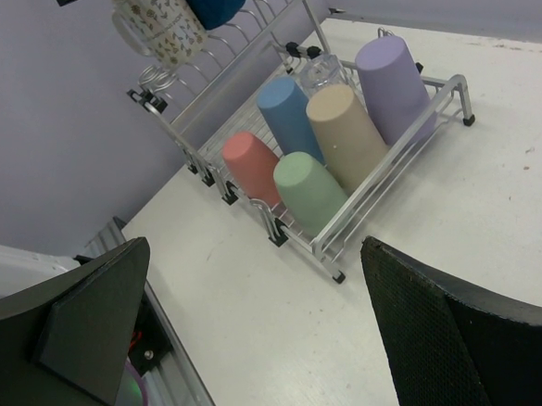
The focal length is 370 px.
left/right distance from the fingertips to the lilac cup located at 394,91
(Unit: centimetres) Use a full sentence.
The lateral move that lines the hand up with the lilac cup located at 394,91 is 16.7 centimetres right.
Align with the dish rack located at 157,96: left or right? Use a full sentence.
To line up with the dish rack located at 157,96, the gripper must shift left.
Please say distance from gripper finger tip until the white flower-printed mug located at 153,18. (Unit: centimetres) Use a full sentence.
The gap between the jaw tips and the white flower-printed mug located at 153,18 is about 44.1 centimetres.
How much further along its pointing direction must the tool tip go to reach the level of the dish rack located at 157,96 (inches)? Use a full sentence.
The forward distance from the fingertips along the tool axis to the dish rack located at 157,96 is 14.3 inches.
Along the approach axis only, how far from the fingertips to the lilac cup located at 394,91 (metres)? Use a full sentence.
The axial distance from the jaws to the lilac cup located at 394,91 is 0.290 metres.
